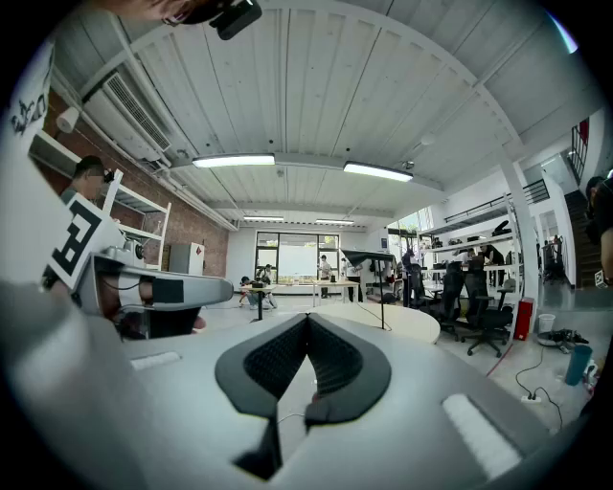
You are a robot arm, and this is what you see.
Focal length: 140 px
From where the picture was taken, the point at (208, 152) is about 158 centimeters away.
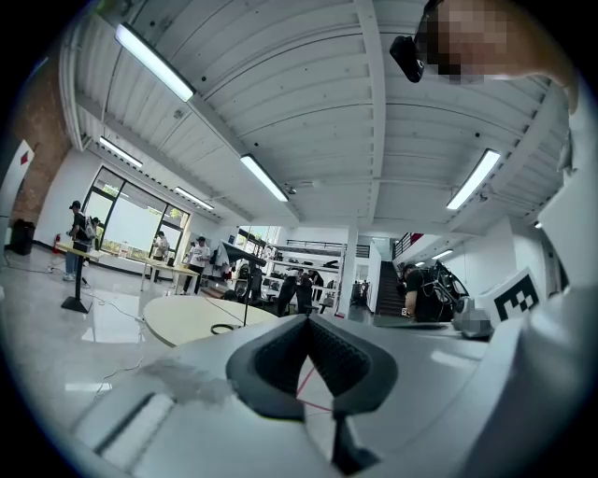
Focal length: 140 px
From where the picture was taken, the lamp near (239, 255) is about 63 centimeters away.
